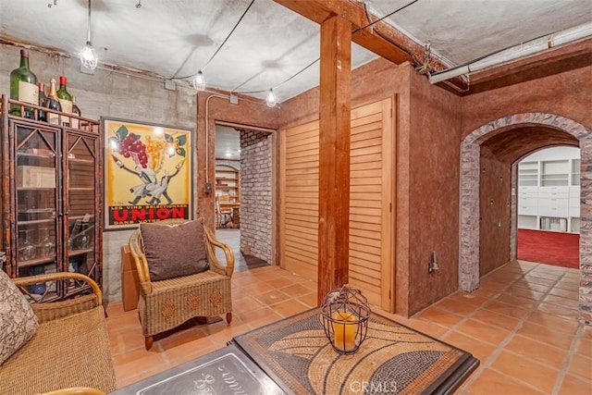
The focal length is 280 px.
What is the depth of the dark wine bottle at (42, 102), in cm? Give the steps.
Opposite edges: (43, 83), (42, 121)
Physical size ≈ 30.6 cm
Size in pixels = √((43 - 42)² + (121 - 83)²) = 38 px
Depth = focal length × physical size / size in pixels = 280 × 30.6 / 38 = 225.5 cm
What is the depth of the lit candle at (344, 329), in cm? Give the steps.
Opposite edges: (344, 311), (344, 352)
Physical size ≈ 15.8 cm
Size in pixels = 352 - 311 = 41 px
Depth = focal length × physical size / size in pixels = 280 × 15.8 / 41 = 107.9 cm
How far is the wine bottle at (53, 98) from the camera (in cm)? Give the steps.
Opposite edges: (54, 78), (53, 124)
Physical size ≈ 38.3 cm
Size in pixels = √((54 - 53)² + (124 - 78)²) = 46 px
Depth = focal length × physical size / size in pixels = 280 × 38.3 / 46 = 233.1 cm
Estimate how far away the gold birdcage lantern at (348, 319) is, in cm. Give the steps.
Opposite edges: (345, 285), (345, 354)
Physical size ≈ 28.1 cm
Size in pixels = 354 - 285 = 69 px
Depth = focal length × physical size / size in pixels = 280 × 28.1 / 69 = 114.0 cm
